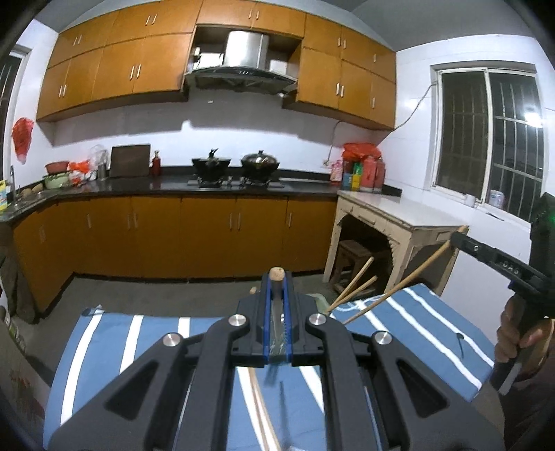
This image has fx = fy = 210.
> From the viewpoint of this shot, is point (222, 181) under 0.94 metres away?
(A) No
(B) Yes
(A) No
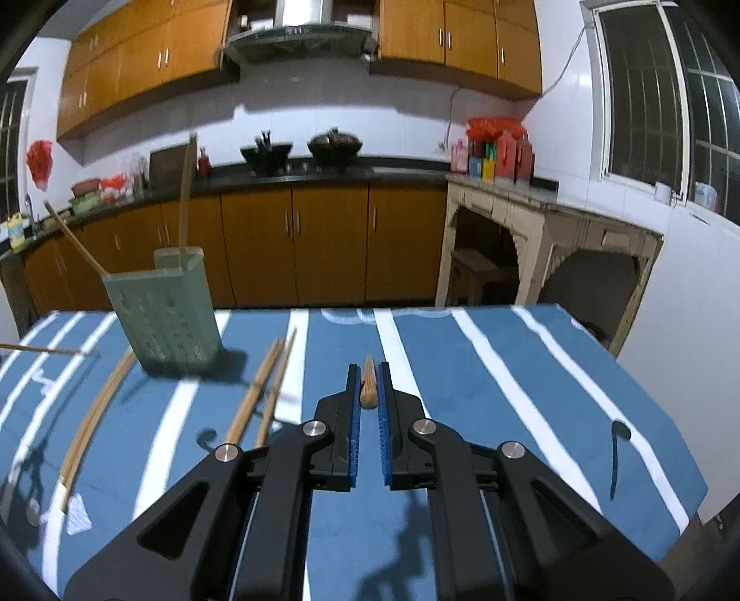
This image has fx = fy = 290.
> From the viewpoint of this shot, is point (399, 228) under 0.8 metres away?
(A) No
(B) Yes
(A) No
